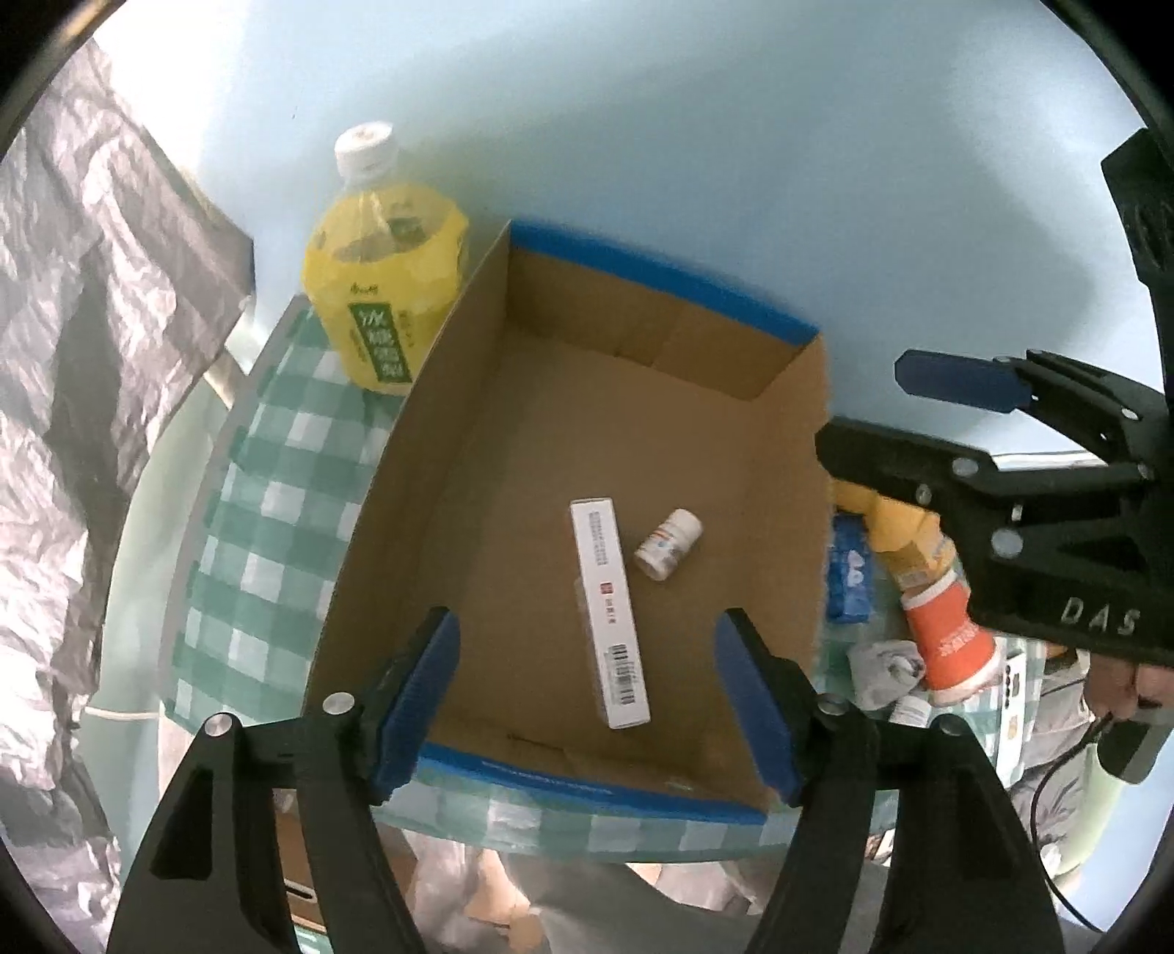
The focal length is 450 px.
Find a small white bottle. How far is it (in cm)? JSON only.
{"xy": [674, 538], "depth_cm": 28.2}
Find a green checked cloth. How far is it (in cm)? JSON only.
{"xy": [299, 445], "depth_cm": 28.6}
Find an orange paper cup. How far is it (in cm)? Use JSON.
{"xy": [960, 654], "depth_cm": 25.8}
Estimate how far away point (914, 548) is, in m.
0.298
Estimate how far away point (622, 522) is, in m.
0.305
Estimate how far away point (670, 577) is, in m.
0.299
